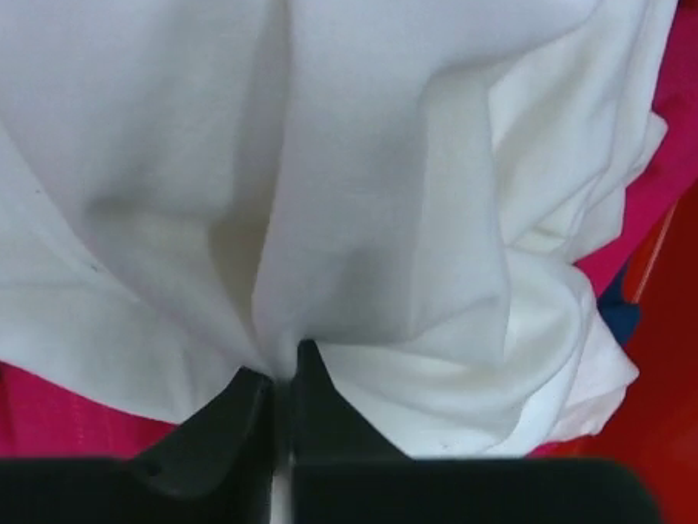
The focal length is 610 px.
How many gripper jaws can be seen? Two
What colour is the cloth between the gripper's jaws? White
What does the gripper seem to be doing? It seems to be gripping a piece of fabric to pick it up or move it.
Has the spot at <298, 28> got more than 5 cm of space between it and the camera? Yes.
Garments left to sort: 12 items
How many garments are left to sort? 12 items
